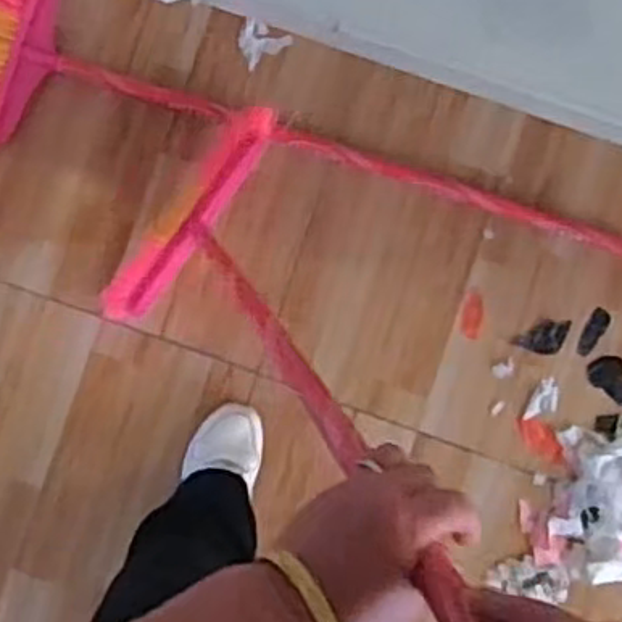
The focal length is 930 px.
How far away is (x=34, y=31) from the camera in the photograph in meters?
1.177

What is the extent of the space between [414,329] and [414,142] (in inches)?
9.68

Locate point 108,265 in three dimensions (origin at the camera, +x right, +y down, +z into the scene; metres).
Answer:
(-0.264, -0.061, 1.193)

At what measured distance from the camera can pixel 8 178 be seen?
1.191 m

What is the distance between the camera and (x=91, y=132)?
1.192 m

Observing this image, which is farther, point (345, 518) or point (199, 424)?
point (199, 424)

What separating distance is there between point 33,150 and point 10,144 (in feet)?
0.102

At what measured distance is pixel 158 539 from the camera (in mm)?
1125

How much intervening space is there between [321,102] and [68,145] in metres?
0.338

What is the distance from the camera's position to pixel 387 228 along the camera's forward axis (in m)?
1.223

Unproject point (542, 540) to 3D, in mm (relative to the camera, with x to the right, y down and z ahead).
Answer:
(284, 282, 1243)

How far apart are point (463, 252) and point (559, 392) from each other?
21.4 cm

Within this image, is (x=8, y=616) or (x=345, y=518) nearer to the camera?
(x=345, y=518)

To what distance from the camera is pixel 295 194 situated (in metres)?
1.199

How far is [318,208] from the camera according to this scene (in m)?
1.207

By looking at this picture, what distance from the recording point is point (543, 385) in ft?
4.090

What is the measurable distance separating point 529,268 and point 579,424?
20.6cm

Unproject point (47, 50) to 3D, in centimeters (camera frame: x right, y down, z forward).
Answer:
(-34.8, -34.5, 118.0)

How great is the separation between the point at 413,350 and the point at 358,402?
0.318 feet

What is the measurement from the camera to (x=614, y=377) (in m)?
1.252

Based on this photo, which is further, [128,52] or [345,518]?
[128,52]
